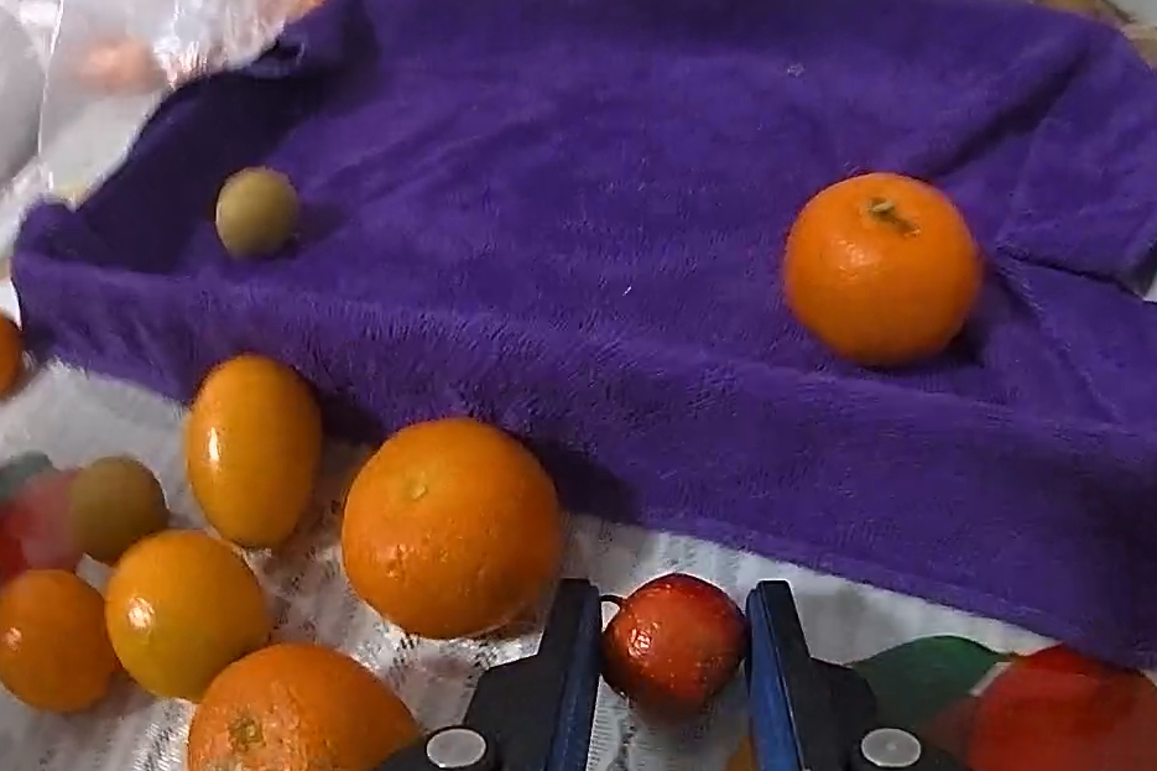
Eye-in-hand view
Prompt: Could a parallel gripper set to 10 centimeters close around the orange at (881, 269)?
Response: yes

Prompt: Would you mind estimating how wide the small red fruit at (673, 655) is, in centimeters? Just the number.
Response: 2.0

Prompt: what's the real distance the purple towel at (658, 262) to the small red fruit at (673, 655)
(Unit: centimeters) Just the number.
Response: 11.4

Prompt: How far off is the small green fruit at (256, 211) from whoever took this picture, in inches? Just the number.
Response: 7.8

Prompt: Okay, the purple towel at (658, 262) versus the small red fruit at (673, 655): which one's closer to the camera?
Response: small red fruit

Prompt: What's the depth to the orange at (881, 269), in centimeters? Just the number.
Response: 14.2

